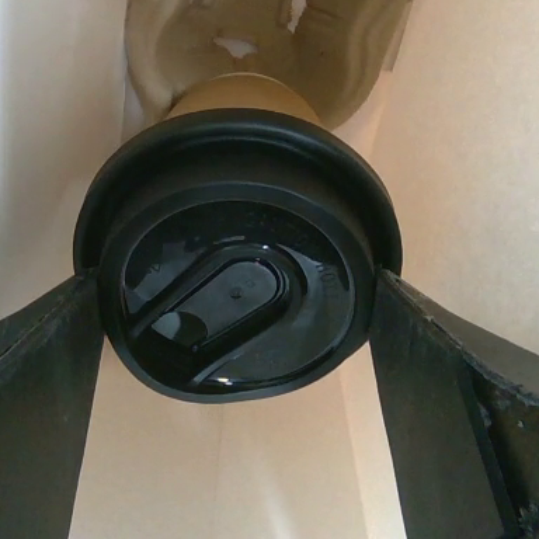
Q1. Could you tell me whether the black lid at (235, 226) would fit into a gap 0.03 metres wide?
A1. no

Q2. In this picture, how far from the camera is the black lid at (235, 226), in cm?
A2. 12.5

